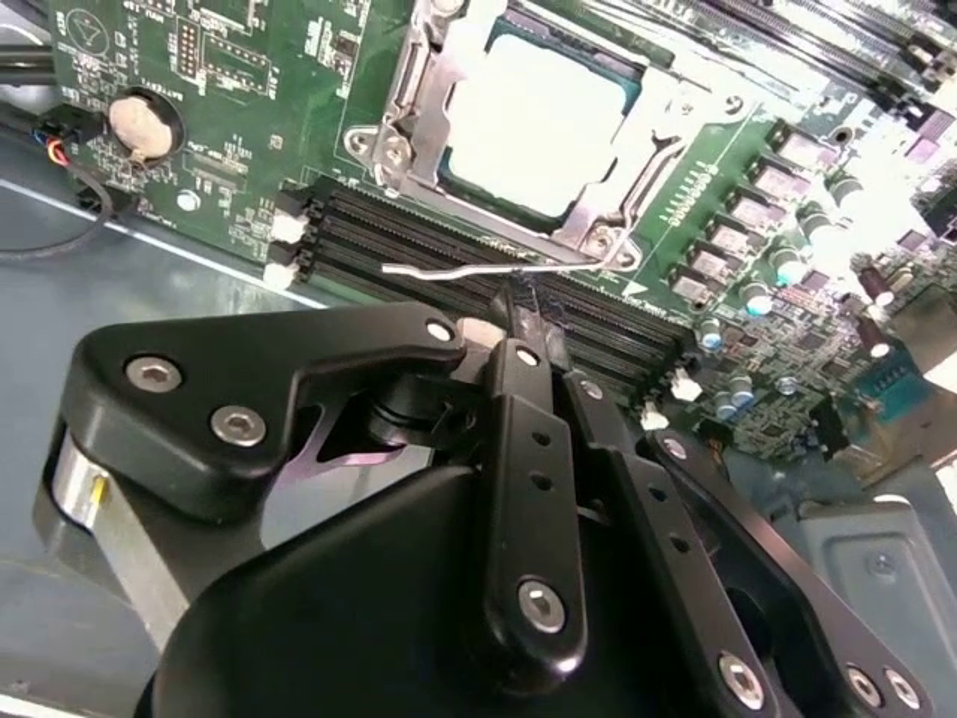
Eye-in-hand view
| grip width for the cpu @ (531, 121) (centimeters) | 4.8 |
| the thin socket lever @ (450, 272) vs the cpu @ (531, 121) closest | cpu |
